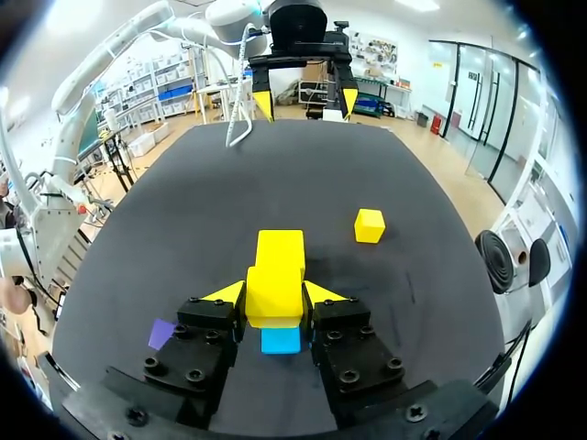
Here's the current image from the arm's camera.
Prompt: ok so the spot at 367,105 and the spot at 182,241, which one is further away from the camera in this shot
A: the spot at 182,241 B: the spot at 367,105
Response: B

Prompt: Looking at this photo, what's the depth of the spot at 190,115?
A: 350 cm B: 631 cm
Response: A

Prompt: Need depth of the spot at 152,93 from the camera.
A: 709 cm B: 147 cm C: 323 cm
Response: C

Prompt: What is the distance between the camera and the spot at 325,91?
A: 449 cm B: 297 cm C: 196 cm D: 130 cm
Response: B

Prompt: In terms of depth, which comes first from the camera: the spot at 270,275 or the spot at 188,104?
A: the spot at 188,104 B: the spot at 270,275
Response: B

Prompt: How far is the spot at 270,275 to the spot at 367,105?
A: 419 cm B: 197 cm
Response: A

